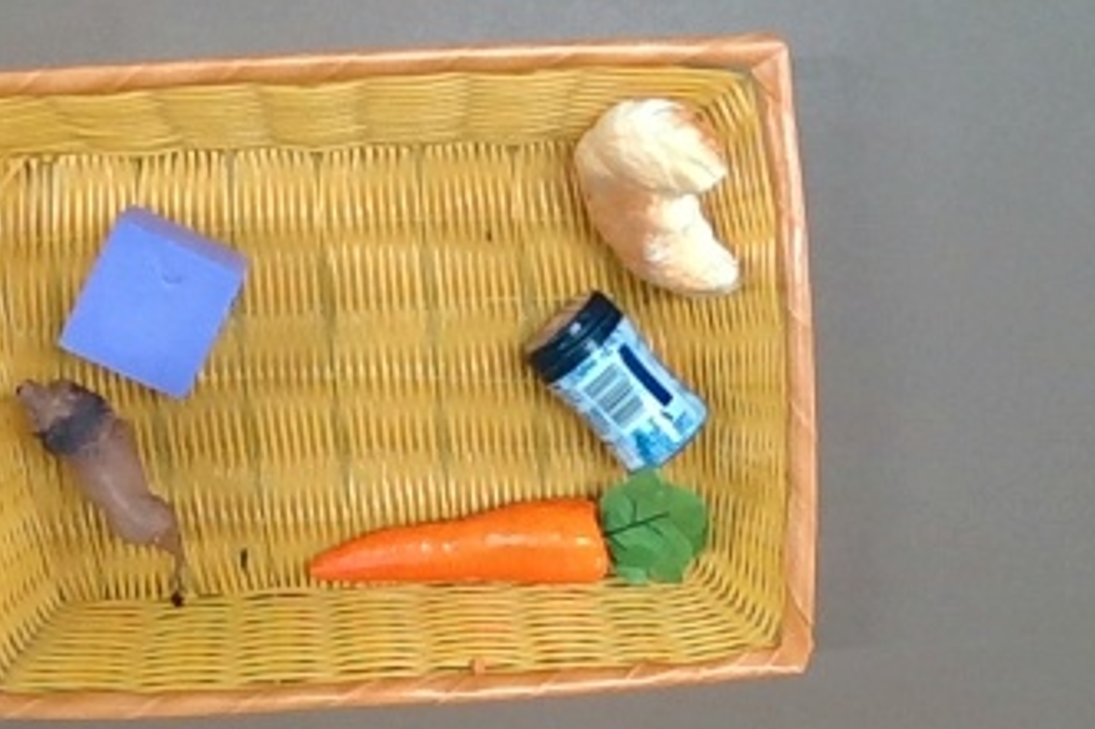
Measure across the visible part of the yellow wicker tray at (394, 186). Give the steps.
True span: about 28.3 cm
Edges: (326, 57), (360, 700)
Apparent span = sqrt((360 - 326)^2 + (700 - 57)^2) = 644 px
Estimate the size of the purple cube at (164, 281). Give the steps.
True span: about 7.0 cm
Edges: (121, 375), (189, 228)
Apparent span = sqrt((189 - 121)^2 + (375 - 228)^2) = 162 px
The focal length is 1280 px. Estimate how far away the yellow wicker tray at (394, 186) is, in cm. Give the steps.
Distance = focal length * true span / apparent span = 1280 * 28.3 / 644 = 56.2 cm
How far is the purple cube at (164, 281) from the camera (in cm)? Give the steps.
Distance = focal length * true span / apparent span = 1280 * 7.0 / 162 = 55.3 cm
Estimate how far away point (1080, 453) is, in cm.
63.6
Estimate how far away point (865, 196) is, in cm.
61.1
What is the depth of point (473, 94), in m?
0.553
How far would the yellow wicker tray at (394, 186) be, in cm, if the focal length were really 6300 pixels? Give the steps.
Distance = focal length * true span / apparent span = 6300 * 28.3 / 644 = 276.8 cm
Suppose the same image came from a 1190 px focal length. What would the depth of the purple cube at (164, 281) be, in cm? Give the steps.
Distance = focal length * true span / apparent span = 1190 * 7.0 / 162 = 51.4 cm
